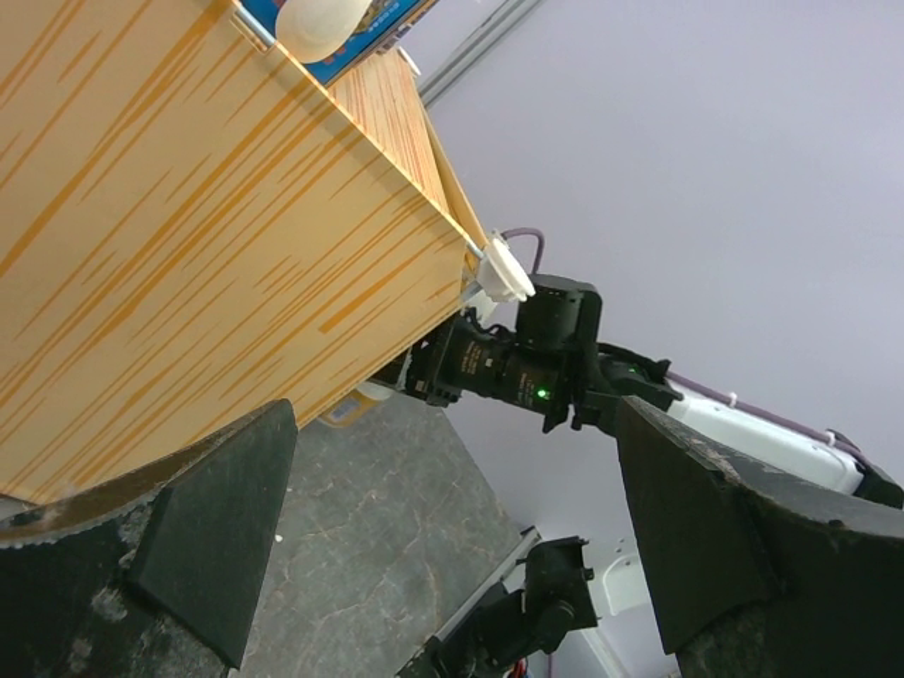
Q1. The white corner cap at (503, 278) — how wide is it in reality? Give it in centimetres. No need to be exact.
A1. It measures about 2 cm.

